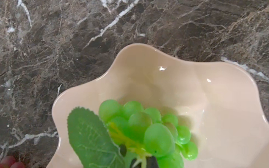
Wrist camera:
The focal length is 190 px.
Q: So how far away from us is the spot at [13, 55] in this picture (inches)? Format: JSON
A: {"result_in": 11.8}
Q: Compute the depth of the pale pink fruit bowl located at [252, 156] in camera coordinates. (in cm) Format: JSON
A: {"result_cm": 18.0}
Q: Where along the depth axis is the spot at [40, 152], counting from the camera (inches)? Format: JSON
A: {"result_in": 11.4}
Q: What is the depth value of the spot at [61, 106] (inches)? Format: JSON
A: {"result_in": 7.9}
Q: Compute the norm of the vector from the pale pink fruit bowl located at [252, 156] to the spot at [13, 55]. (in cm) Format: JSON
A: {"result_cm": 34.4}
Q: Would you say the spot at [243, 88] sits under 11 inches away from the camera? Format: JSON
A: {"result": true}
